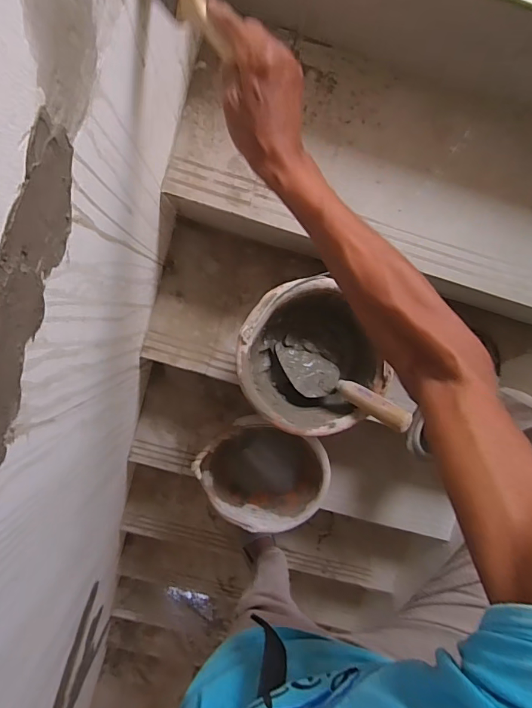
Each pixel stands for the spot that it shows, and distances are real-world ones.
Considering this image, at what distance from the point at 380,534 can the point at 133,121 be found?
117.8 centimetres

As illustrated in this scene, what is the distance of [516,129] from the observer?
622mm

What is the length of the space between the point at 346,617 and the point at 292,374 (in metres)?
1.161

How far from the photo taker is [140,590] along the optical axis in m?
1.566

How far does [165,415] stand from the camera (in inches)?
40.06

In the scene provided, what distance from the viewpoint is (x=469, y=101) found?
0.626 metres

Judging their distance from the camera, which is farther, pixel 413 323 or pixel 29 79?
pixel 413 323

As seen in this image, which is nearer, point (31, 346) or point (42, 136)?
point (42, 136)

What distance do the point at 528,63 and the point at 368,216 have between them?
10.75 inches

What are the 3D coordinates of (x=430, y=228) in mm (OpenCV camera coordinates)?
(264, -203, 691)

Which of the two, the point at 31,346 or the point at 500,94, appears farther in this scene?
the point at 500,94

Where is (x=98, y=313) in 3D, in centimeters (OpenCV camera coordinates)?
(-20.4, -5.0, 52.2)

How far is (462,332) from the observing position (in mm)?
344

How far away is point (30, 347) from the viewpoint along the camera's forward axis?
0.375 metres

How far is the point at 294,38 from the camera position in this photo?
2.110 ft

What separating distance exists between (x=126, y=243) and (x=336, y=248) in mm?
300

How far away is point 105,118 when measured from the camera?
0.391 metres

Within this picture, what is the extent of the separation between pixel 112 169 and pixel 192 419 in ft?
2.218

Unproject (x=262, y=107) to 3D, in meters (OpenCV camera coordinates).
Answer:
(-0.003, -0.205, 0.355)

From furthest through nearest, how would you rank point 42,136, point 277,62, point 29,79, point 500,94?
point 500,94, point 277,62, point 42,136, point 29,79

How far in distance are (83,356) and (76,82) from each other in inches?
11.42

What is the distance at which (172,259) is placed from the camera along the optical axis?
82.6 cm

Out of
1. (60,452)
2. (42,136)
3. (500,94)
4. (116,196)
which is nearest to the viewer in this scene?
(42,136)
